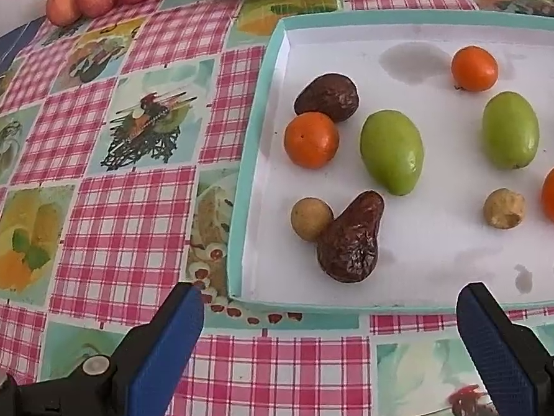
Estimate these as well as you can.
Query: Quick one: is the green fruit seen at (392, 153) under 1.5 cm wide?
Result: no
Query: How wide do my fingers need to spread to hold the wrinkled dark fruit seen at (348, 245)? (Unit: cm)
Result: ~2.9 cm
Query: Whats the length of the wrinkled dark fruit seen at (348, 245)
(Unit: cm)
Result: ~4.7 cm
